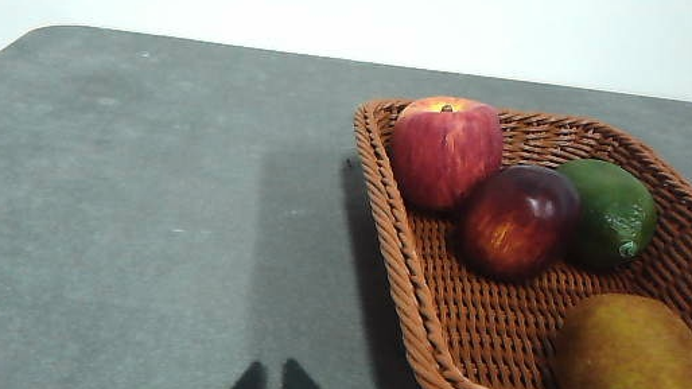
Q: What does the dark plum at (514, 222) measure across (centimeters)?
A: Approximately 5.8 cm.
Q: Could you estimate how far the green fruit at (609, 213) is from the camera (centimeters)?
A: Approximately 33.9 cm.
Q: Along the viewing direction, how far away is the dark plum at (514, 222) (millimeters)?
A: Approximately 319 mm.
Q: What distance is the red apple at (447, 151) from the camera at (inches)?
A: Approximately 14.2 in.
